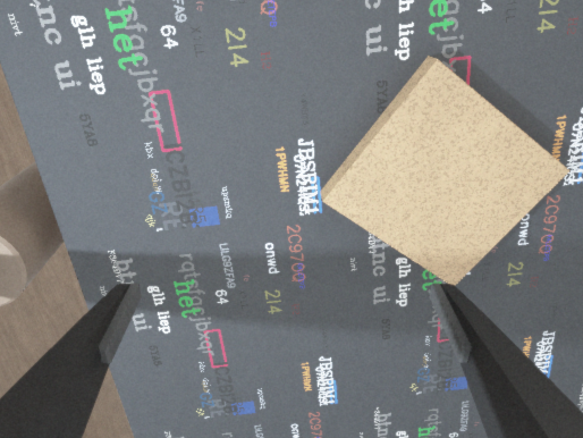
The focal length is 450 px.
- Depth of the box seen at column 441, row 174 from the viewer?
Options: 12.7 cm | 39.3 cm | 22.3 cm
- 39.3 cm
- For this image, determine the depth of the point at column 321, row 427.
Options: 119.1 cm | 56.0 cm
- 56.0 cm
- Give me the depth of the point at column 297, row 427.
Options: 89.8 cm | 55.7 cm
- 55.7 cm
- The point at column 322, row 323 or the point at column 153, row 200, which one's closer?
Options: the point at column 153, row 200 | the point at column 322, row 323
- the point at column 153, row 200
